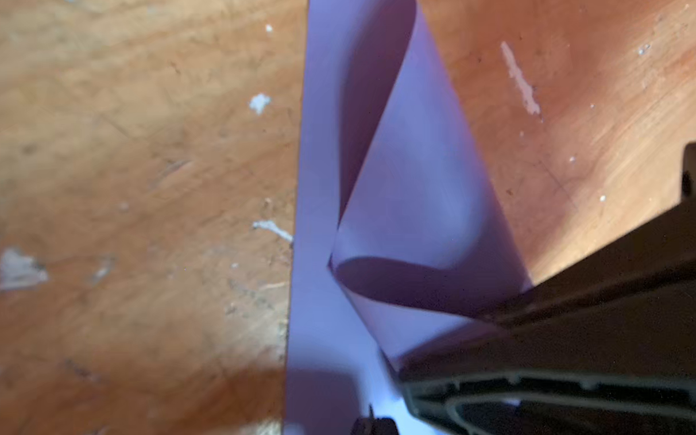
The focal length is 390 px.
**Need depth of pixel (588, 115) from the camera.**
~6 in

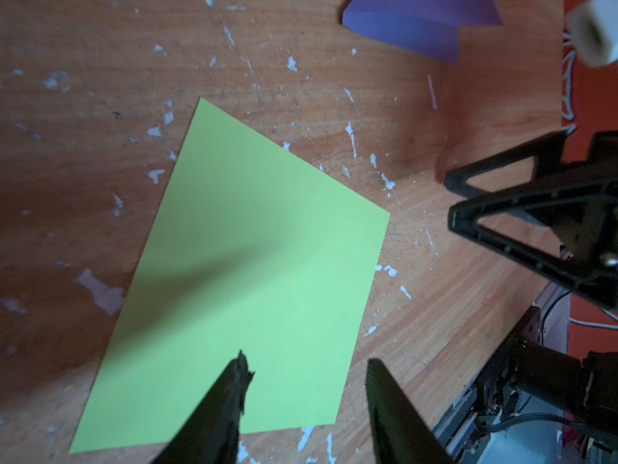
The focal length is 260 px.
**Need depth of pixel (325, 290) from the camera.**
~7 in

